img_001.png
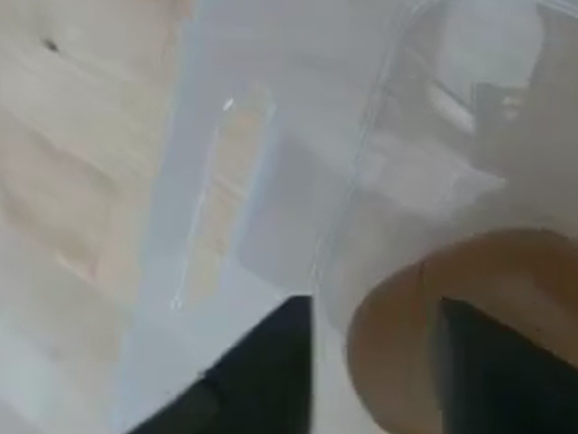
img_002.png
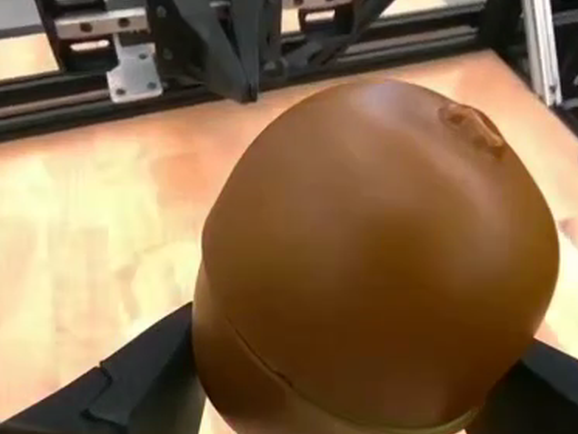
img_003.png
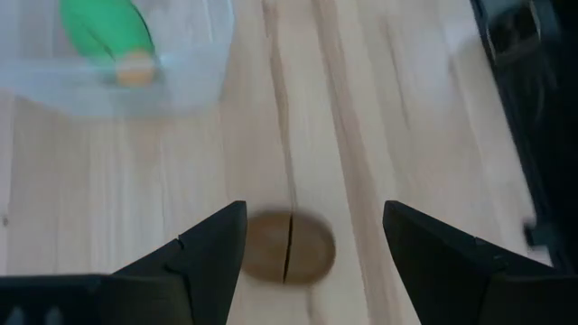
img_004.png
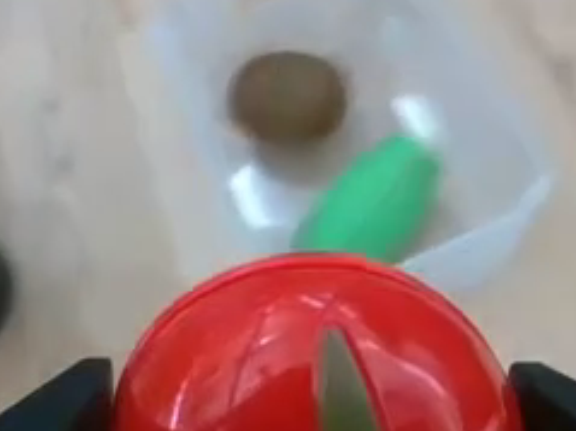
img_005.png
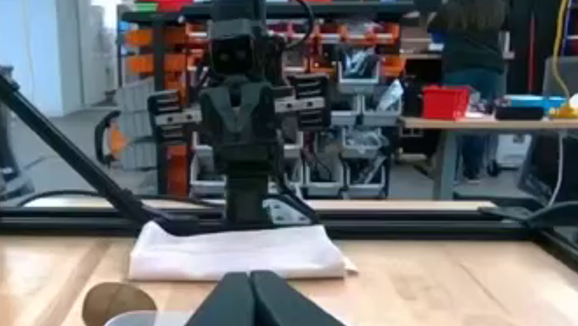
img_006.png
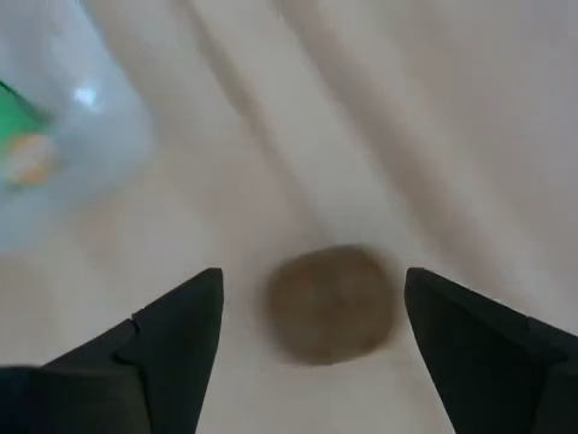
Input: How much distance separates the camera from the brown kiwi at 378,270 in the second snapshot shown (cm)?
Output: About 6.5 centimetres.
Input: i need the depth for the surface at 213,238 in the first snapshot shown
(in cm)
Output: About 21.9 centimetres from the camera.
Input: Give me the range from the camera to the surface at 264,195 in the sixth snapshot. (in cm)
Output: Depth: 21.3 centimetres.
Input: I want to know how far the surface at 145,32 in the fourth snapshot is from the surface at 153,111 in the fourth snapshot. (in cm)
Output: Looks like 6.6 centimetres.
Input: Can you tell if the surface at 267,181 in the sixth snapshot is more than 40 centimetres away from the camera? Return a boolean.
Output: False
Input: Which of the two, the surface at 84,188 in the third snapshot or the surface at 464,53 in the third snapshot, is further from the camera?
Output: I think the surface at 464,53 in the third snapshot.
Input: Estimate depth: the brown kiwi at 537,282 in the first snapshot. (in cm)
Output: That's 12.8 centimetres.
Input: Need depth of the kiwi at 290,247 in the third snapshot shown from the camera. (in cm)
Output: Roughly 17.9 centimetres from the viewpoint.
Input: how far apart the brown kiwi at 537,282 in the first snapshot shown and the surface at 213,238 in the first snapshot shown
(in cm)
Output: Somewhere around 11.9 centimetres.
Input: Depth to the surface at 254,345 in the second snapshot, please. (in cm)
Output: Roughly 7.1 centimetres.
